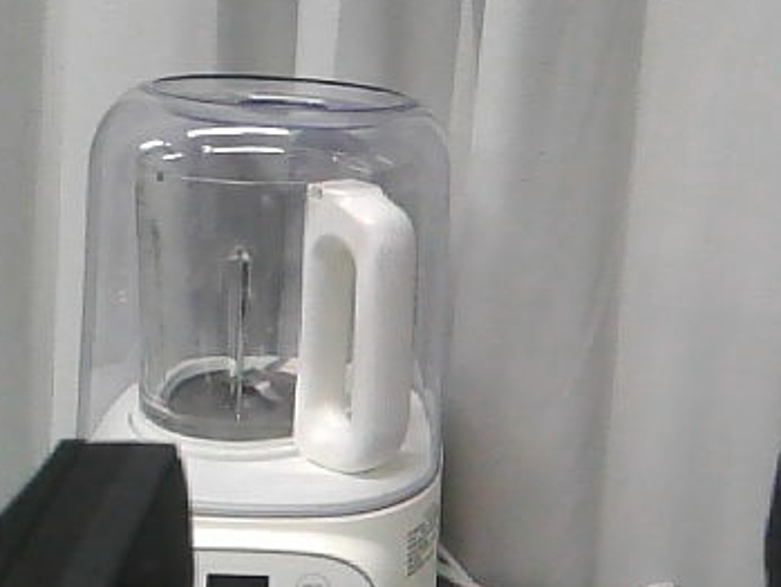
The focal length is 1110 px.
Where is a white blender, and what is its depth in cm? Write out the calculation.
Pixel: (276, 455)
Edge pixels: (80, 426), (440, 440)
Size in the image = sqrt((440 - 80)**2 + (440 - 426)**2) = 360 px
Actual size ~ 20.0 cm
Depth = focal length * actual size / size in the image = 1110 * 20.0 / 360 = 61.7 cm
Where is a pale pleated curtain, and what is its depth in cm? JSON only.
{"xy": [708, 50], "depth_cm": 72.3}
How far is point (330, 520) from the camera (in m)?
0.556
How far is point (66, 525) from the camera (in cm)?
9.3
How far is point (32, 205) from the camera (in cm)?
72.4
